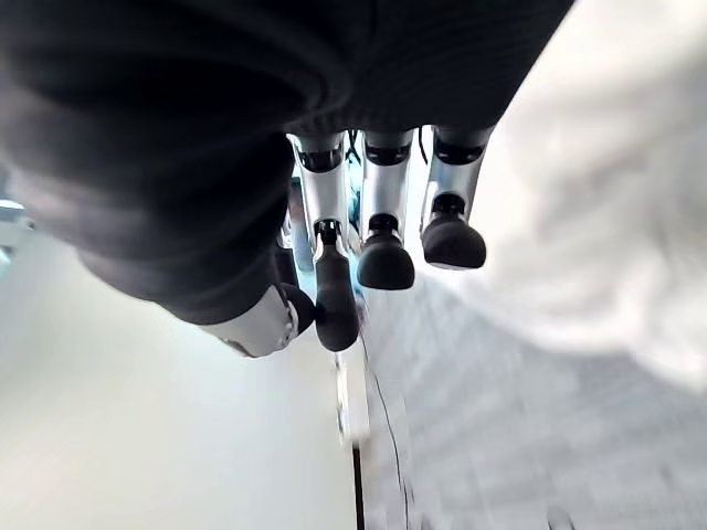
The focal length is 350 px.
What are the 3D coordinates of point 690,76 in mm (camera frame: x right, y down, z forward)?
(186, -108, 179)

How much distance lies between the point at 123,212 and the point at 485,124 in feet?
0.296

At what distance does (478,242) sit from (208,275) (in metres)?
0.103

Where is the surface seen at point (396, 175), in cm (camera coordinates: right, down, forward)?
(2.6, -4.7, 15.4)

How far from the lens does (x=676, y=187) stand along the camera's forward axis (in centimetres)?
18.9

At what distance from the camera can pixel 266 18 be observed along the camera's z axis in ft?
0.171

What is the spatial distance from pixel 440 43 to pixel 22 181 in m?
0.083

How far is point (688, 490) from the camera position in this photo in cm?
18.5

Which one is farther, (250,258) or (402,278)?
(402,278)

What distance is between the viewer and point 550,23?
0.254 feet

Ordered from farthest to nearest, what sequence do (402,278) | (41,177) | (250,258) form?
(402,278)
(250,258)
(41,177)

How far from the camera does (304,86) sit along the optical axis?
2.53 inches

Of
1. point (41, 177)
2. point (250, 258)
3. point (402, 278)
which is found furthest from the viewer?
point (402, 278)

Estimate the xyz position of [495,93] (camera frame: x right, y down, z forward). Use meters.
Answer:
(0.038, -0.045, 0.084)

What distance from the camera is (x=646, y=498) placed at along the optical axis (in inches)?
8.17

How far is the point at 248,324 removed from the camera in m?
0.109

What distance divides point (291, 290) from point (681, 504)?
0.247 metres

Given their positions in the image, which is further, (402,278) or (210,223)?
(402,278)

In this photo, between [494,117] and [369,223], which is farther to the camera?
[369,223]

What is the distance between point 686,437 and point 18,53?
0.977 ft

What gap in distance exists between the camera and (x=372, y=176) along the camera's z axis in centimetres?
15.7

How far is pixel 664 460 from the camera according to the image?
0.199 meters
